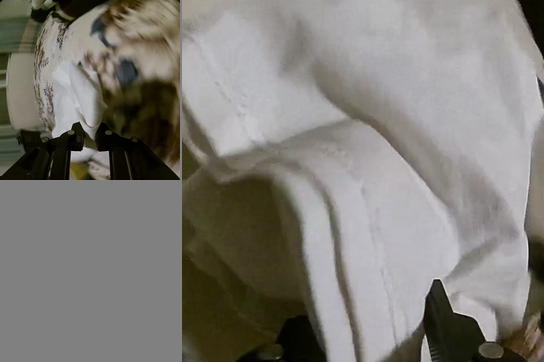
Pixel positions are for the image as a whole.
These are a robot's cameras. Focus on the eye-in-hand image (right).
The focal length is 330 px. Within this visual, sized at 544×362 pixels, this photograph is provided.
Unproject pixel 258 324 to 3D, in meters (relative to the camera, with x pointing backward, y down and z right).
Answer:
(-0.124, 0.060, -0.044)

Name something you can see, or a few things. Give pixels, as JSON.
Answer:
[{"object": "small white garment", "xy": [376, 118]}]

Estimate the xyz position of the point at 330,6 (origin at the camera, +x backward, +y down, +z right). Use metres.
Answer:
(-0.146, -0.086, -0.017)

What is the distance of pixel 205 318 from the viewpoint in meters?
0.120

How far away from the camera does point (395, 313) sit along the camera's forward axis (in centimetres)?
9.3

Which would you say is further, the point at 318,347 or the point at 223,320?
the point at 223,320

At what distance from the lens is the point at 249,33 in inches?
4.92

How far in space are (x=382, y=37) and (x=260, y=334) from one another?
0.504ft

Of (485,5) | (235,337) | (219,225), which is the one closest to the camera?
(219,225)

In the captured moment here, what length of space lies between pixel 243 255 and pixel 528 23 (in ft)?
1.199

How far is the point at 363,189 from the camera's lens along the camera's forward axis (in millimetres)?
93

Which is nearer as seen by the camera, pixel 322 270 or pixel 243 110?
pixel 322 270

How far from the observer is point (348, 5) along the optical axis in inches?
5.98

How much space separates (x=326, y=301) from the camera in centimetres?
8.2

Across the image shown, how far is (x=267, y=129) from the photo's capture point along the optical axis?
0.407 ft

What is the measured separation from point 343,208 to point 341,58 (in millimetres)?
81

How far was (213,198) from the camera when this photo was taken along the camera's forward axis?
106 mm
